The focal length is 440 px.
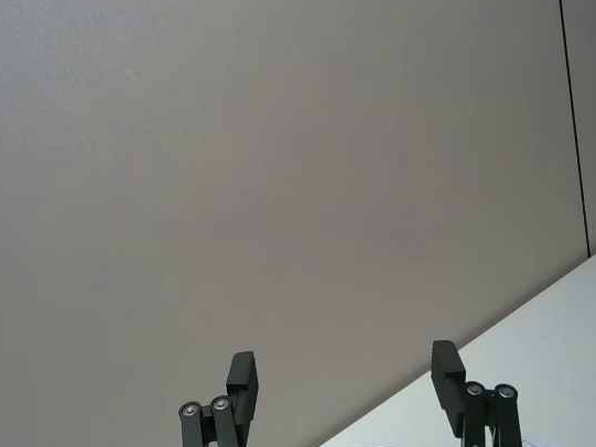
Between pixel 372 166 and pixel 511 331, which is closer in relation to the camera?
pixel 372 166

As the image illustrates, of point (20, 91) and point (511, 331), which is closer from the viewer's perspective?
point (20, 91)

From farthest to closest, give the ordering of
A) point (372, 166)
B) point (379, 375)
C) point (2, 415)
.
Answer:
1. point (379, 375)
2. point (372, 166)
3. point (2, 415)

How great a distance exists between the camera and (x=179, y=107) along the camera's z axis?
0.273 metres

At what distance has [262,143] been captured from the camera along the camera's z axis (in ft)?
0.997

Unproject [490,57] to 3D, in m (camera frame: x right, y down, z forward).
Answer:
(0.177, -0.153, 0.388)

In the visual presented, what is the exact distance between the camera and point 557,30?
0.422 metres

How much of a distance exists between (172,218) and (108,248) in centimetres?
4.2

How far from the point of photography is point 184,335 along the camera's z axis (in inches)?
12.21

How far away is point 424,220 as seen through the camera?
0.397 metres

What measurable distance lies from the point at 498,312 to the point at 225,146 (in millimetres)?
347

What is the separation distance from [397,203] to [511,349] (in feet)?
0.585

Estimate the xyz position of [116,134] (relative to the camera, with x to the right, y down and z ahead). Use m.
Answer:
(-0.107, -0.052, 0.260)

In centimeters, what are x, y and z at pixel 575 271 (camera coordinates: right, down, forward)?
(31.1, 5.4, 46.9)

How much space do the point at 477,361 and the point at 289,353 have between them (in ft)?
0.579

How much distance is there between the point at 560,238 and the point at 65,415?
20.09 inches

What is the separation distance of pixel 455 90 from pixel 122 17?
10.66 inches

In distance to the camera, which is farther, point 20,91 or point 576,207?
point 576,207

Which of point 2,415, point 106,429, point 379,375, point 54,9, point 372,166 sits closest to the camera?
point 54,9

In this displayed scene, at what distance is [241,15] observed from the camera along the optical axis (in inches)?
10.94

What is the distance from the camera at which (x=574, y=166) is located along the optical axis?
0.485m

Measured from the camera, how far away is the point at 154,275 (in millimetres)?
290

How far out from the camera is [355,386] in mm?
398
